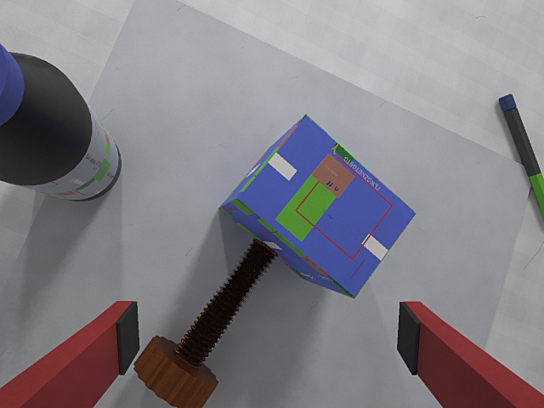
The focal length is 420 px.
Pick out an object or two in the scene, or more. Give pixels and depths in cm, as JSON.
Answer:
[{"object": "box", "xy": [319, 209], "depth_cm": 20.5}, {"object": "pencil", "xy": [524, 148], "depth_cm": 33.4}, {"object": "bottle", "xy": [51, 133], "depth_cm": 14.9}, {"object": "bolt", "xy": [184, 362], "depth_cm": 24.1}]

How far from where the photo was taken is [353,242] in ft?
0.683

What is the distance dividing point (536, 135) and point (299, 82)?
0.207 meters

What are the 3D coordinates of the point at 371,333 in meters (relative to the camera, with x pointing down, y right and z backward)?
(0.094, 0.072, -0.303)

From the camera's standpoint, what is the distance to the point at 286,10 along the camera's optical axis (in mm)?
307

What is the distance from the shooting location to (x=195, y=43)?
0.946 ft

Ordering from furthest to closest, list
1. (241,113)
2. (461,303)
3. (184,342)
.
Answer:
1. (461,303)
2. (241,113)
3. (184,342)

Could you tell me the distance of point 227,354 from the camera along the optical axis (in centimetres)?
28.0

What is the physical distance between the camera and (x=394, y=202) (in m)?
0.215

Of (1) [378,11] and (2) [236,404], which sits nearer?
(2) [236,404]

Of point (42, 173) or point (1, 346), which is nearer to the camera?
point (42, 173)

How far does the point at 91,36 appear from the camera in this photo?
0.276 metres

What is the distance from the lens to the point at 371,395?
0.983ft

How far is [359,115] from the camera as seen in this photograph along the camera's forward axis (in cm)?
31.2

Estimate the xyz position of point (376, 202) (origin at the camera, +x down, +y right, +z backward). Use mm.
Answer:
(-1, 53, -212)

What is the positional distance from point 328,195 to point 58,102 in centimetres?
12.3

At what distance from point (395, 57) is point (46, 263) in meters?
0.287

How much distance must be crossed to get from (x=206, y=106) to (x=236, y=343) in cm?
16.2
